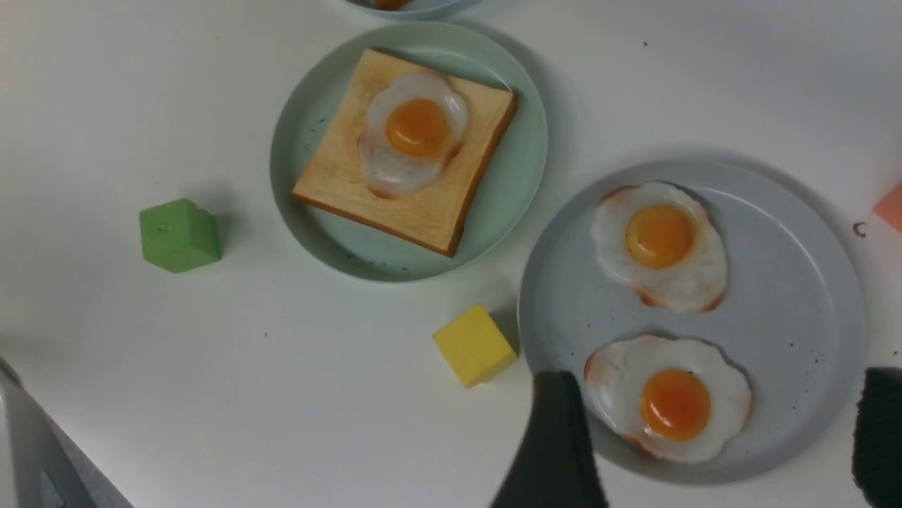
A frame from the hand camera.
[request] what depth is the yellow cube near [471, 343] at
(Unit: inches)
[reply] About 14 in
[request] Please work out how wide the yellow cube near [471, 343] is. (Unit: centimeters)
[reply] About 3 cm
